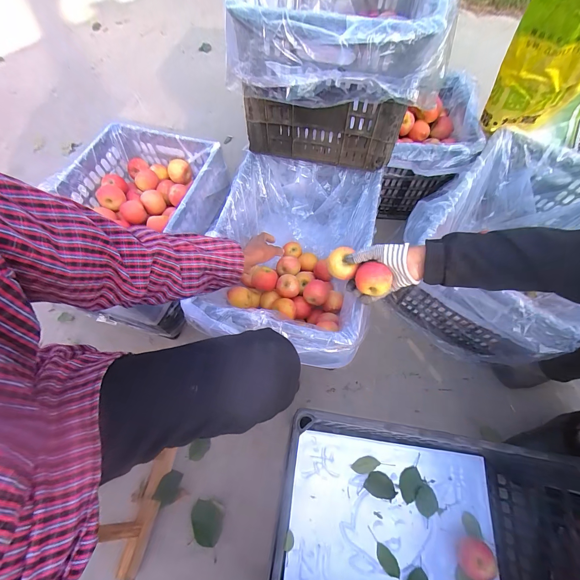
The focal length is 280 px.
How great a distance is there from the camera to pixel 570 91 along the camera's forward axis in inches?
22.50

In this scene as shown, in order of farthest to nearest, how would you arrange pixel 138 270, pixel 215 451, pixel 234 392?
pixel 215 451 > pixel 138 270 > pixel 234 392

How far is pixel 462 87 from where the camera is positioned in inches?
28.59

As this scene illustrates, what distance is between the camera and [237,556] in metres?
0.571

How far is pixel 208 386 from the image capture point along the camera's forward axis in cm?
30.4

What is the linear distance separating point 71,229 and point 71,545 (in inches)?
12.38

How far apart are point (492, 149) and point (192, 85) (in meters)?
1.187

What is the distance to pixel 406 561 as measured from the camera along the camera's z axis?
567 mm

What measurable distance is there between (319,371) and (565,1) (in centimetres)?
79.8

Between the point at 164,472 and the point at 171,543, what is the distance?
0.416ft

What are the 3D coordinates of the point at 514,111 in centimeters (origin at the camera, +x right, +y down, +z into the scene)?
(49.8, -39.7, 62.9)

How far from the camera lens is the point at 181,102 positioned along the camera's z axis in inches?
48.21

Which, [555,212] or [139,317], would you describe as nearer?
[139,317]

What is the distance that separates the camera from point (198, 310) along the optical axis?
0.526 meters

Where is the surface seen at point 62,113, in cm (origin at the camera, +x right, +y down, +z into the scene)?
(-96.5, -74.8, 120.3)

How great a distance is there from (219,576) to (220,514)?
0.313 ft

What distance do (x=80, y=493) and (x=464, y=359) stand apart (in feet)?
2.605

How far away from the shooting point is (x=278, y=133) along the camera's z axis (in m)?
0.644

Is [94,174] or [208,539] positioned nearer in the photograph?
[208,539]

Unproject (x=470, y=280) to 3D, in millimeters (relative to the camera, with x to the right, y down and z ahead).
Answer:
(278, -14, 436)

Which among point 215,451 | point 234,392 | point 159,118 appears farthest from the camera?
point 159,118

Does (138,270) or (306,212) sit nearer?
(138,270)

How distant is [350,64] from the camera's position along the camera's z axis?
1.442 ft
